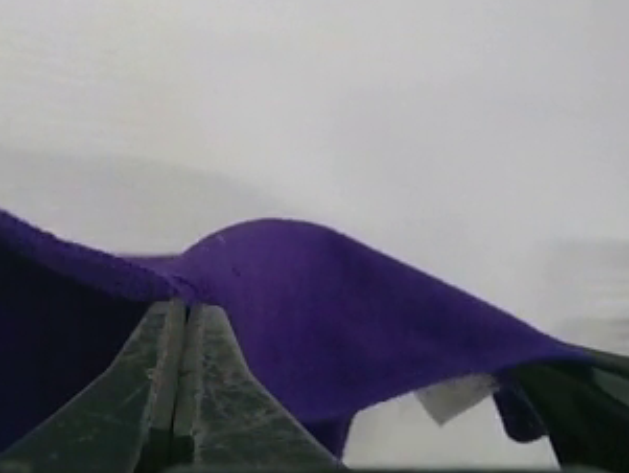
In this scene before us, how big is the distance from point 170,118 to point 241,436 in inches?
10.25

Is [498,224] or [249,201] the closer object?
[249,201]

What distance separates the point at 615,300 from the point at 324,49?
0.27m

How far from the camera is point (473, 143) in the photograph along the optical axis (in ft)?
1.53

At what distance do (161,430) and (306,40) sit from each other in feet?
1.06

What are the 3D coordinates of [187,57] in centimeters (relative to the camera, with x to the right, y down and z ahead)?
(-5.4, -7.5, 34.0)

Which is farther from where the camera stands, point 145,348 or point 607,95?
point 607,95

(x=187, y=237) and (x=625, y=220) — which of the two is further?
(x=625, y=220)

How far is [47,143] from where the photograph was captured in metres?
0.29

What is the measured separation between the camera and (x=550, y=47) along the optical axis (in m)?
0.54

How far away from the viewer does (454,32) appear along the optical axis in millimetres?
469

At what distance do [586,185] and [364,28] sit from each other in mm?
202

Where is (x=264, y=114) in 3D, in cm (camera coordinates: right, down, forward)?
(-2.3, -5.5, 36.5)

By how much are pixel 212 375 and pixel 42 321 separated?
0.423 feet

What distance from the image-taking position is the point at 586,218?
20.99 inches

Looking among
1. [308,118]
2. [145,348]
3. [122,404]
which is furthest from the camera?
[308,118]

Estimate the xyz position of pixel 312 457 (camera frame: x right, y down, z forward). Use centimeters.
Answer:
(0.0, 2.2, 8.1)

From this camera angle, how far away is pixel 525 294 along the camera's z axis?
479mm

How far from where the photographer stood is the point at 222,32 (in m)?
0.35

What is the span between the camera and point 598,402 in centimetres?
28.7

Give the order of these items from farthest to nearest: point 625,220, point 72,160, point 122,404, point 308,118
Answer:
point 625,220
point 308,118
point 72,160
point 122,404

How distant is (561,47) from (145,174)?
33.1 cm

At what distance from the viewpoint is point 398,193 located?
0.42 m
